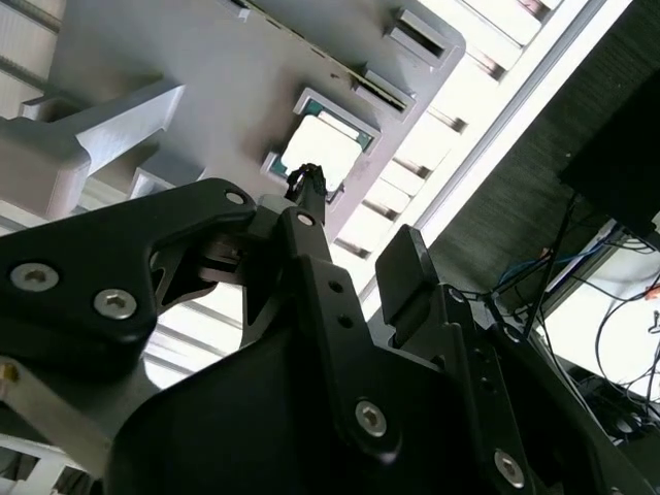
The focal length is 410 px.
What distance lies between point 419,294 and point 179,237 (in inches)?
2.98

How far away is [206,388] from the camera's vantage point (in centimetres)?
6.5

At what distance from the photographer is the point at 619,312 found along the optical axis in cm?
125.7

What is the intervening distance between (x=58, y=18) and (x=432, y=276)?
27.4 cm

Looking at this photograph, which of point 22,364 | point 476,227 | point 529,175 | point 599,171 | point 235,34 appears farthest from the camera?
point 476,227

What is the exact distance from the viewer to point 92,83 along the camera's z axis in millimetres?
260

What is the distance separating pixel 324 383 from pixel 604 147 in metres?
1.262

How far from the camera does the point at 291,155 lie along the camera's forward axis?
26.7 centimetres

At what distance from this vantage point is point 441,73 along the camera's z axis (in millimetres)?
256

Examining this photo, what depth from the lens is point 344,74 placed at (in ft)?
0.842

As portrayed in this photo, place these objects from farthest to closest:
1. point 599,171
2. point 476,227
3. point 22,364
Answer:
point 476,227 > point 599,171 > point 22,364

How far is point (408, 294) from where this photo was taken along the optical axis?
133 mm

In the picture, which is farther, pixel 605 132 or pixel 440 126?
pixel 605 132

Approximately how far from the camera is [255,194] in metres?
0.297

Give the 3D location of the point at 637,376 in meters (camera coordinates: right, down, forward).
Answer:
(1.083, 0.465, 1.414)

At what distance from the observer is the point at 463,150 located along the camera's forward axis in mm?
287

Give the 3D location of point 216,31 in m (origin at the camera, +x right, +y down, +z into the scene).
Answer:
(-0.068, -0.129, 0.245)

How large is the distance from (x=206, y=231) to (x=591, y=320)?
1.468m

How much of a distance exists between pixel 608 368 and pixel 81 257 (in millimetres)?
1711

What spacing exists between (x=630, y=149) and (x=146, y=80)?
1.140 metres

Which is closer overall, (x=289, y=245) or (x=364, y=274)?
(x=289, y=245)

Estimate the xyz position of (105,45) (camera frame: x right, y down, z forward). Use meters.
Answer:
(-0.138, -0.123, 0.250)

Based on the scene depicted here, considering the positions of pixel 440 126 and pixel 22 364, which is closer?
pixel 22 364
